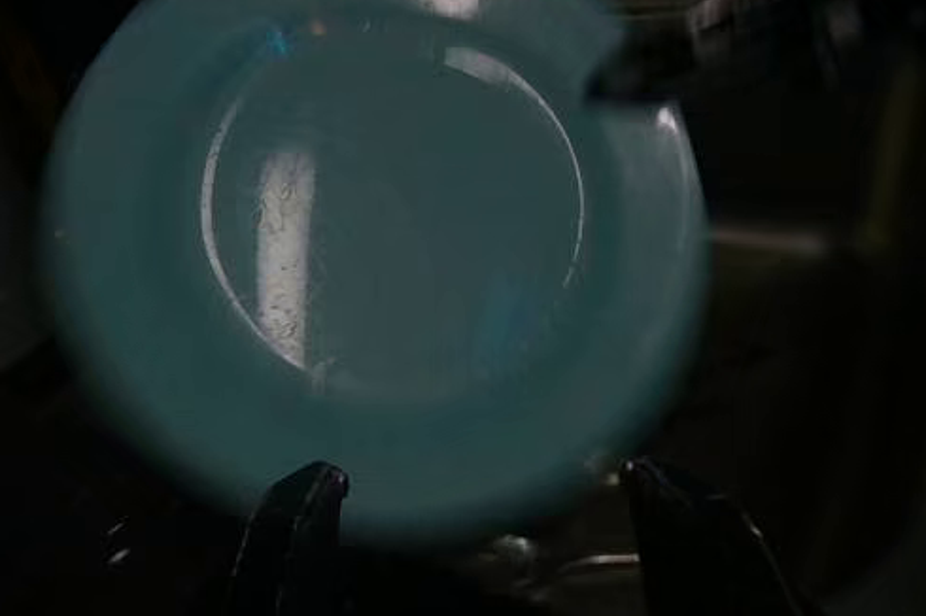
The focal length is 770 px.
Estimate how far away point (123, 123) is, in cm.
22.4
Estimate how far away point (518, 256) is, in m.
0.229
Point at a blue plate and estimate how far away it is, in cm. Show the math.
Location: (356, 240)
Edges: (50, 255), (701, 217)
Size in pixels = sqrt((701 - 50)**2 + (255 - 217)**2) = 652 px
Real size ~ 19.0 cm
Depth = focal length * real size / size in pixels = 770 * 19.0 / 652 = 22.4 cm
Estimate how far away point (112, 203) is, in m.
0.221
